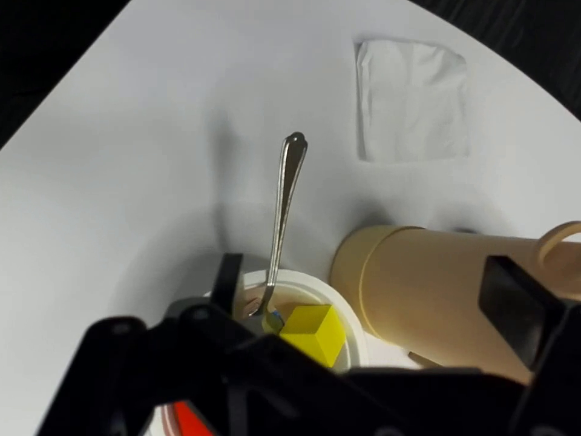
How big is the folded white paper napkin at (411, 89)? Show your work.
Real size ≈ 10.5 cm
Edges: (410, 40), (413, 162)
Apparent size = √((413 − 410)² + (162 − 40)²) = 122 px
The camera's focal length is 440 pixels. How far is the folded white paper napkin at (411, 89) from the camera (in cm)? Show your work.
Distance = focal length × real size / apparent size = 440 × 10.5 / 122 = 37.9 cm
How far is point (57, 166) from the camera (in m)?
0.29
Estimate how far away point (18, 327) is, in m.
0.28
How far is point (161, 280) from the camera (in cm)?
31.9
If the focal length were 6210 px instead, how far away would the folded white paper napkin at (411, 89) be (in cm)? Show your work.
Distance = focal length × real size / apparent size = 6210 × 10.5 / 122 = 534.5 cm
